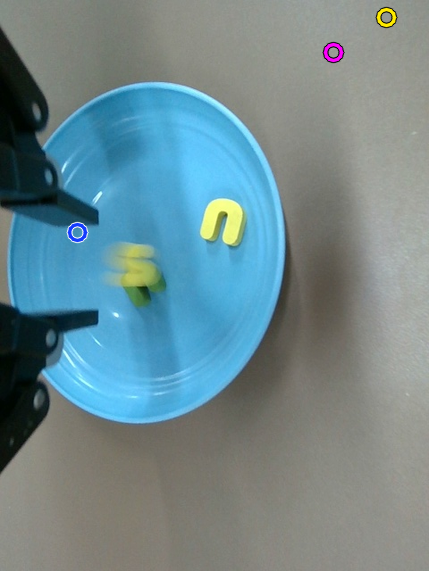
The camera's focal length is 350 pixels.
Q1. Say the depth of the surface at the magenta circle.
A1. 177 mm

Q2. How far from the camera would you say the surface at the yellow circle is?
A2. 167 mm

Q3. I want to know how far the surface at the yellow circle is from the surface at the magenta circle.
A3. 26 mm

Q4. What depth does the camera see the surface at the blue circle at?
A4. 237 mm

